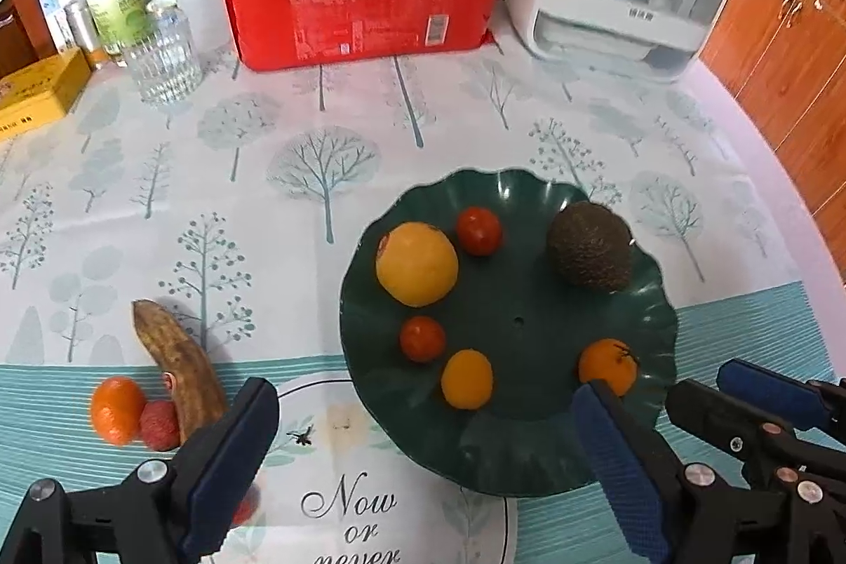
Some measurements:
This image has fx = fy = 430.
**Question:** Which side should I shove the small orange near column 608, row 359 from, right or left, so it slides out of the frame across the closer side edge?
**Answer:** left

**Question:** Turn this picture upside down. Is the small orange near column 608, row 359 then on the right or left of the red tomato near column 421, row 337?
**Answer:** left

